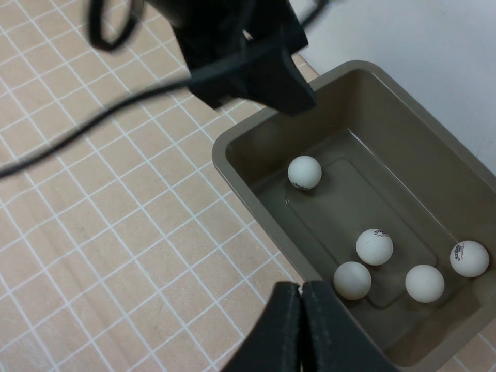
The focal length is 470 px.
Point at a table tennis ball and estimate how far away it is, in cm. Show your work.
Pixel: (375, 242)
Endpoints: (356, 247), (392, 247)
Apparent size = 392 - 356 = 36 px
Physical size ≈ 3.9 cm
Depth = focal length * physical size / apparent size = 470 * 3.9 / 36 = 50.9 cm
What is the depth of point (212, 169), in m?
0.57
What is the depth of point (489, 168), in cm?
49.4
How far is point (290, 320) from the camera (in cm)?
9.3
